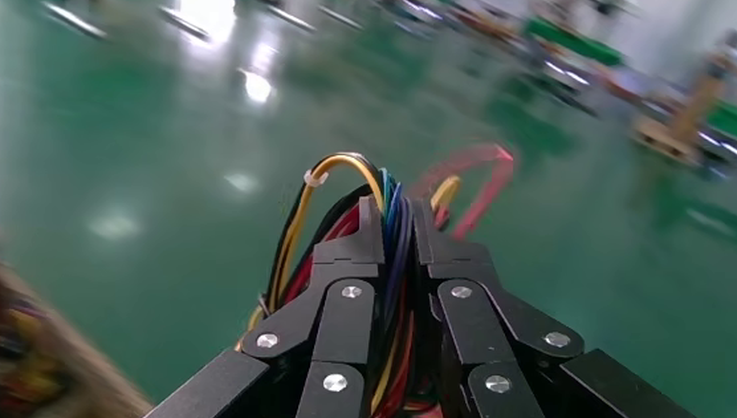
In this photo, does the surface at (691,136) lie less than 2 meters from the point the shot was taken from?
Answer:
no
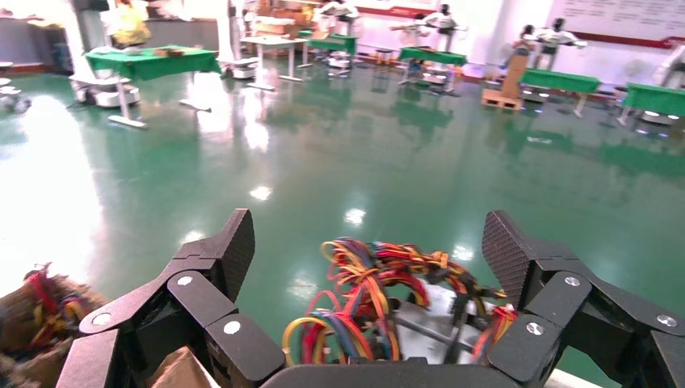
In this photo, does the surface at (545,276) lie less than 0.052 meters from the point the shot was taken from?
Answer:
no
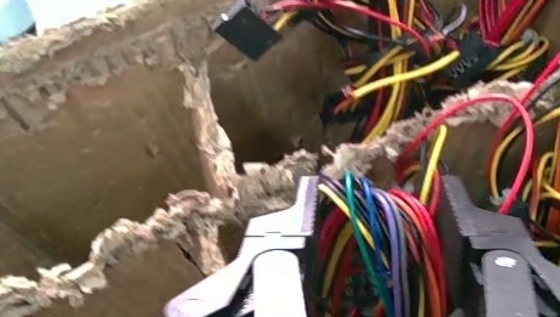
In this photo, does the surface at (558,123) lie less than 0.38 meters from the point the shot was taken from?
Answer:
yes
